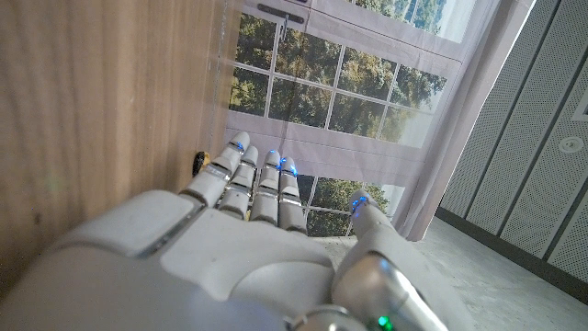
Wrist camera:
Query: Which is at a greater distance from the camera, pixel (378, 134) or pixel (328, 19)?
Result: Looks like pixel (378, 134).
Query: In this image, which is closer: pixel (418, 93) or pixel (111, 137)?
Result: It's pixel (111, 137).
Query: I want to know how far pixel (73, 109) is from the camera. Answer in inches.
Result: Looks like 2.0 inches.
Query: Work out whether pixel (163, 52) or pixel (488, 85) is the more distant one.
Result: Pixel (488, 85) is the more distant one.
Query: Pixel (488, 85) and pixel (418, 93): distance, in inches?
Result: Looks like 9.8 inches.
